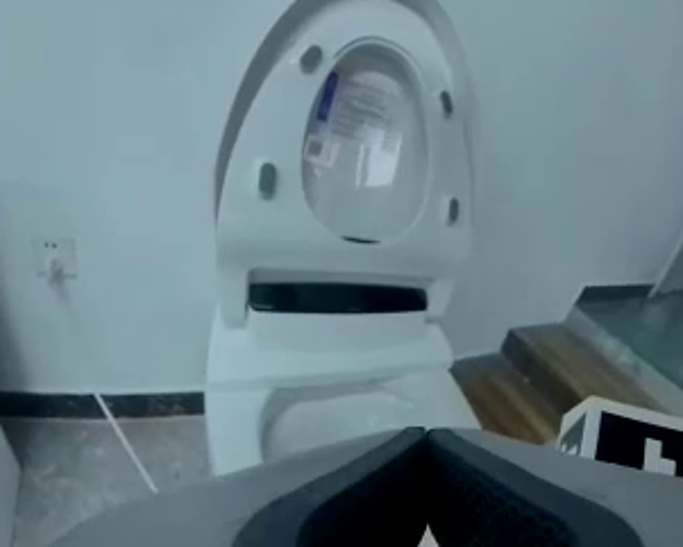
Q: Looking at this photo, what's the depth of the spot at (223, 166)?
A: 42.7 centimetres
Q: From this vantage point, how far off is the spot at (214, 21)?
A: 47.3 centimetres
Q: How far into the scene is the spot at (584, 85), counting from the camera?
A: 70.0 centimetres
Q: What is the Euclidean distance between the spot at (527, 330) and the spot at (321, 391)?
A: 91.4 centimetres
